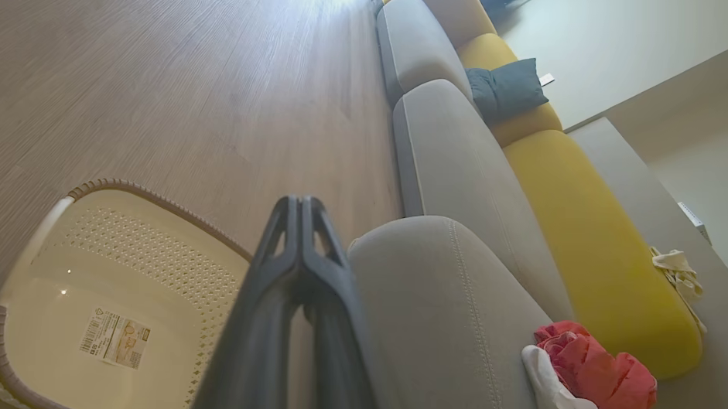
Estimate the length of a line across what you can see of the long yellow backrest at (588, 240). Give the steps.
True span ~ 108.5 cm
Opposite edges: (523, 137), (674, 377)
Span in the image = sqrt((674 - 523)**2 + (377 - 137)**2) = 284 px
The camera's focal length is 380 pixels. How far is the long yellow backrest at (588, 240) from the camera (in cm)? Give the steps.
Depth = focal length * true span / span in the image = 380 * 108.5 / 284 = 145.2 cm
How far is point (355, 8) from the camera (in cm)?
240.6
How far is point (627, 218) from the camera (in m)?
1.410
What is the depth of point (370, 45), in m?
2.239
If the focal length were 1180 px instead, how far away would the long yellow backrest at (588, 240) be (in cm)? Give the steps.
Depth = focal length * true span / span in the image = 1180 * 108.5 / 284 = 450.8 cm
